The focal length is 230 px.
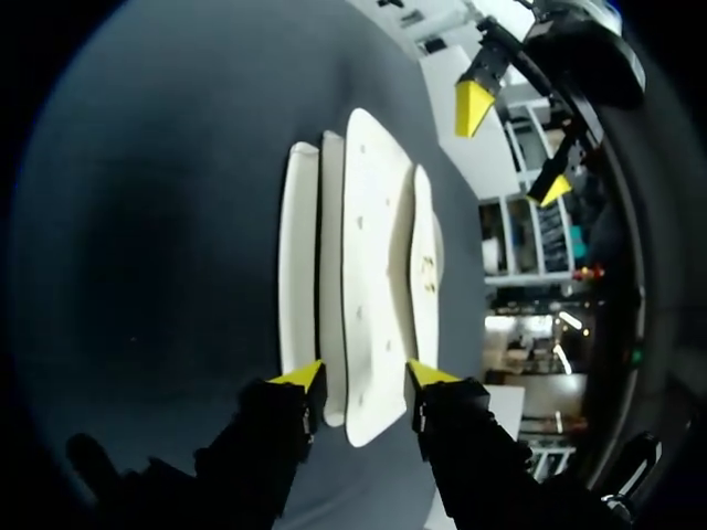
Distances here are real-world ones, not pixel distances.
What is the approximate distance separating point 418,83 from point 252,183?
1.656 feet

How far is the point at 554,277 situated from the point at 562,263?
0.25 metres

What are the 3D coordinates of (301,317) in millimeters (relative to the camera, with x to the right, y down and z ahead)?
(-41, 28, 144)

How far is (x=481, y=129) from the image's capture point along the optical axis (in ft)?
1.16

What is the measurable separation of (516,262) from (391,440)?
266.1 centimetres

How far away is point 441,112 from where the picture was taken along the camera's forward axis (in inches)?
16.26

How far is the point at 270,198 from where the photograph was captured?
13.9cm

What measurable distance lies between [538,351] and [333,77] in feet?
12.97

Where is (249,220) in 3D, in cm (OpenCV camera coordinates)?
(-7.0, -3.3, 12.7)

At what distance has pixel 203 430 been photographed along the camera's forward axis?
0.286 feet

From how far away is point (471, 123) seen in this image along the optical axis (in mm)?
116

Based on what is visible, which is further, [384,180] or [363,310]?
[384,180]

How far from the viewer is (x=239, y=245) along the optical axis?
0.398ft

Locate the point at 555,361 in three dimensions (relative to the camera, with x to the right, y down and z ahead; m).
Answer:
(2.866, 1.320, 2.479)

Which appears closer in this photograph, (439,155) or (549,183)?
(549,183)

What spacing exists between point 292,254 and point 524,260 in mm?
2782

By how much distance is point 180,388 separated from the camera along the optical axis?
8.4cm

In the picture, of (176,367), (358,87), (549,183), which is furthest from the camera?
(358,87)

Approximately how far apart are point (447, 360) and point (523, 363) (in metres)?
3.64

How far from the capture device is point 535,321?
9.196ft

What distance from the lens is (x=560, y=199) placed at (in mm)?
1760

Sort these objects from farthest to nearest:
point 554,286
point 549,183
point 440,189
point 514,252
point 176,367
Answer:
point 514,252
point 554,286
point 440,189
point 549,183
point 176,367

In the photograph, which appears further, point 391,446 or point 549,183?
point 391,446
